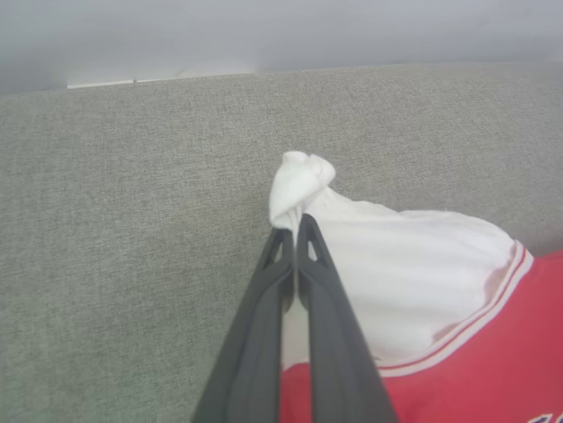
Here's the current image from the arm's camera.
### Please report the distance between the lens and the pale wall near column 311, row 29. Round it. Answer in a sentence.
The depth of the pale wall near column 311, row 29 is 0.37 m.

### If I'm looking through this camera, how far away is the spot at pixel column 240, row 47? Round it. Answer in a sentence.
The estimated depth of the spot at pixel column 240, row 47 from the camera is 0.38 m.

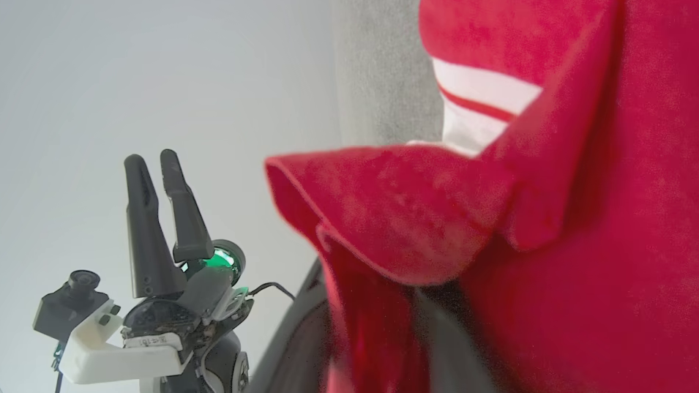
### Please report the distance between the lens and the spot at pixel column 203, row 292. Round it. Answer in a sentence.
The depth of the spot at pixel column 203, row 292 is 0.25 m.

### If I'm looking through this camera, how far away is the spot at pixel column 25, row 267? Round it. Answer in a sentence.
The estimated depth of the spot at pixel column 25, row 267 from the camera is 0.71 m.

